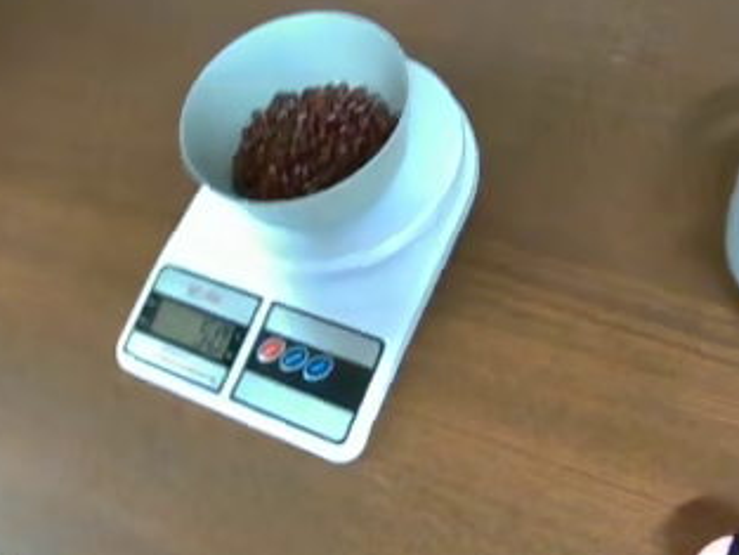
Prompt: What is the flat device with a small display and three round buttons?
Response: A digital kitchen scale

Prompt: What distance is pixel (553, 173) from the camera at? Use cm. Use a full sentence.
Response: The distance between the lens and pixel (553, 173) is 42.5 centimeters.

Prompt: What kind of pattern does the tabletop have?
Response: The tabletop has a brown wood grain pattern.

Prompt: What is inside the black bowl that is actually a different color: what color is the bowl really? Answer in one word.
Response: White

Prompt: Camera-to-pixel (315, 284) range? Use cm. Use a full sentence.
Response: Pixel (315, 284) lies at roughly 40.1 centimeters from the camera.

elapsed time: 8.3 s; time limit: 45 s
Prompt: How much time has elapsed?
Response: The elapsed time is 8.3 s.

Prompt: So how far is pixel (553, 173) from the scale at (291, 334)? Use cm. Use a full sentence.
Response: The real-world distance between pixel (553, 173) and the scale at (291, 334) is approximately 16.9 centimeters.

